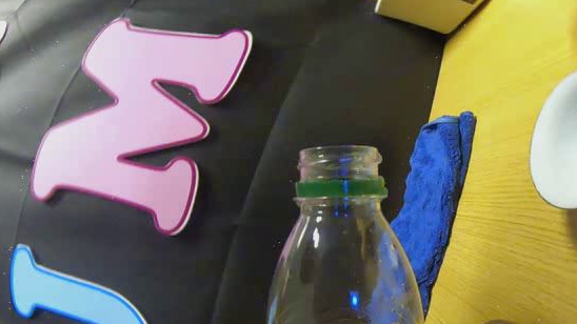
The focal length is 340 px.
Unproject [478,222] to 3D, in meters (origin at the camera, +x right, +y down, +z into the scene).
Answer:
(0.160, 0.052, 0.254)

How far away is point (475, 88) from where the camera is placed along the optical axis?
379 millimetres

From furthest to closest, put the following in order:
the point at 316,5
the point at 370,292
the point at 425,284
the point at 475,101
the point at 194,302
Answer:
1. the point at 316,5
2. the point at 194,302
3. the point at 475,101
4. the point at 425,284
5. the point at 370,292

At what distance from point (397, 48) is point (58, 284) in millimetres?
709

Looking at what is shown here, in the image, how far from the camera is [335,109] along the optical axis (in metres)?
0.51

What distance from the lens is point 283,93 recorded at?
508 mm

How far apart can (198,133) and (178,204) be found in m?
0.12

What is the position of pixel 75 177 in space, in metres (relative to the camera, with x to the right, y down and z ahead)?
(-0.335, 0.002, 0.460)

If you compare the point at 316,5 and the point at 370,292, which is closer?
the point at 370,292

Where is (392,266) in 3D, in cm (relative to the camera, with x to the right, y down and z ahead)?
(3.0, 3.4, 9.2)

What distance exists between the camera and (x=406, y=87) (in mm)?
534

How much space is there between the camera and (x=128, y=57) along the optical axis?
19.50 inches

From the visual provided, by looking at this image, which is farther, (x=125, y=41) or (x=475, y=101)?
(x=125, y=41)

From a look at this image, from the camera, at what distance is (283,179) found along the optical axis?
486 millimetres

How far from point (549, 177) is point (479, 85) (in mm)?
303

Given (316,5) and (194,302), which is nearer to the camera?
(194,302)

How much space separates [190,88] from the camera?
49.4 centimetres

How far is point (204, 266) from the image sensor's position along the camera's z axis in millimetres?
456

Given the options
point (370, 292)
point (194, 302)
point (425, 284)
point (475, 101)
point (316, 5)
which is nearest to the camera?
point (370, 292)

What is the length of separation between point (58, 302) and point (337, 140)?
0.54m

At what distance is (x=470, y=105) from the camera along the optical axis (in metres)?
0.38

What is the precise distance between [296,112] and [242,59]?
0.13 meters

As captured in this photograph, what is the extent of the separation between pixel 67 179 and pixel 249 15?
406 millimetres
